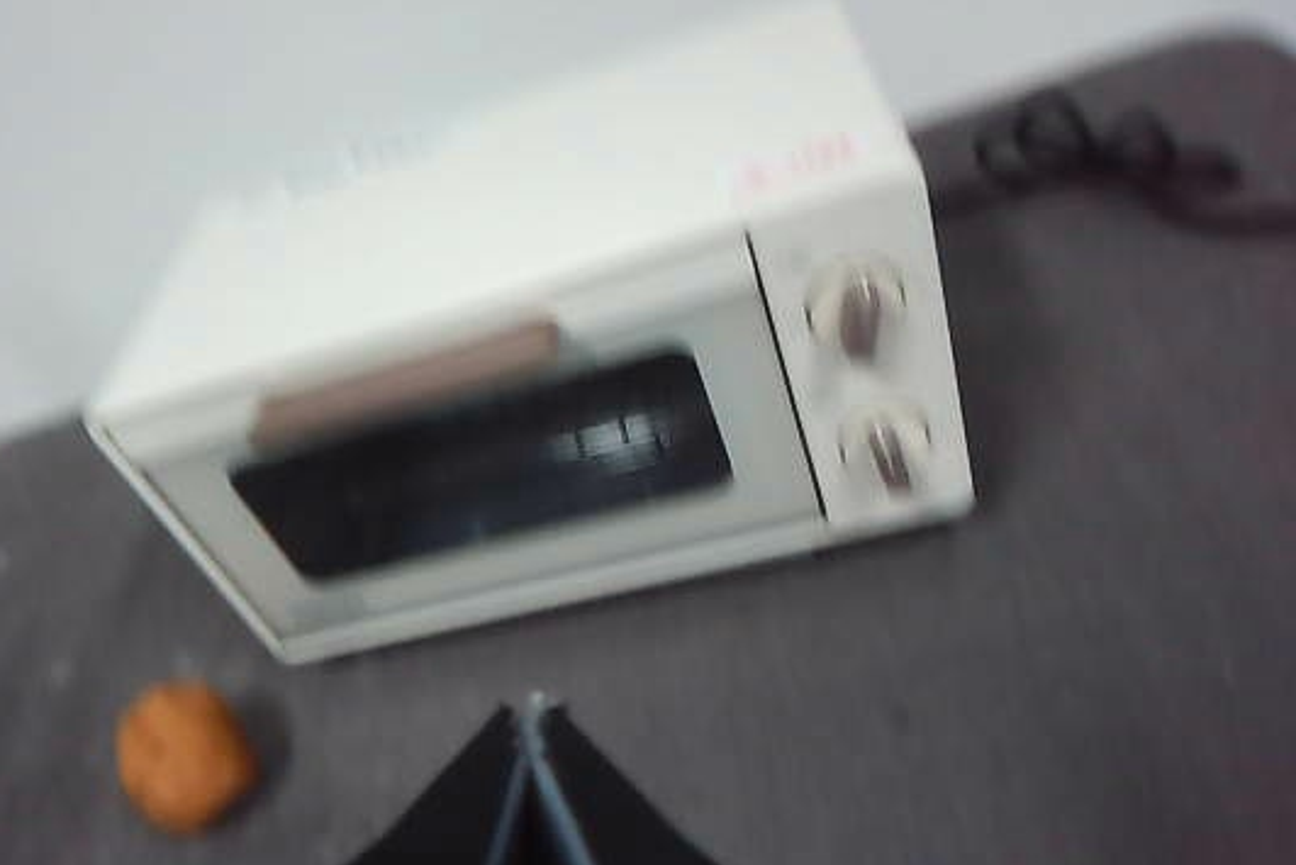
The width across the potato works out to 2.9 inches.
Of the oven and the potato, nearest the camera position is the oven.
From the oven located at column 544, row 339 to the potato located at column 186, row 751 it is 10.6 inches.
